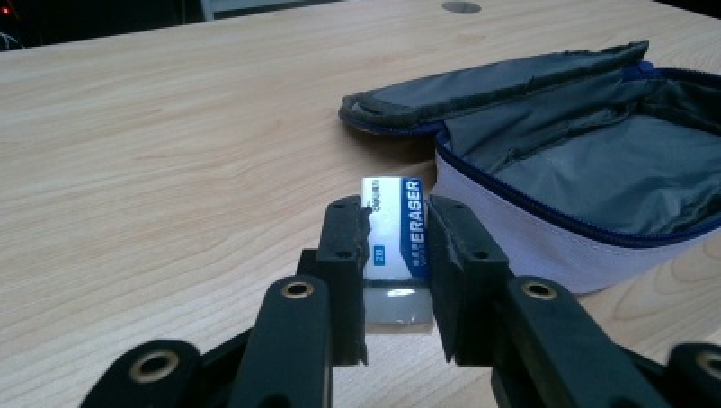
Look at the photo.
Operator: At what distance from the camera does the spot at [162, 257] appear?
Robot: That's 19.2 centimeters.
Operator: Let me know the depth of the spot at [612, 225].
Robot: Around 19.2 centimeters.
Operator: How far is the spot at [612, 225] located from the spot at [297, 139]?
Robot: I get 19.2 centimeters.
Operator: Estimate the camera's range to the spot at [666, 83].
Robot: The spot at [666, 83] sits about 27.9 centimeters away.
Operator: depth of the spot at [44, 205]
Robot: 21.5 centimeters or so.
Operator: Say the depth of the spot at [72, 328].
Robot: 16.3 centimeters, roughly.
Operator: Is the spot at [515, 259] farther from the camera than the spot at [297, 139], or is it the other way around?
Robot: The spot at [297, 139] is farther.
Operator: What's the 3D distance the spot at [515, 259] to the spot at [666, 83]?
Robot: Somewhere around 21.8 centimeters.
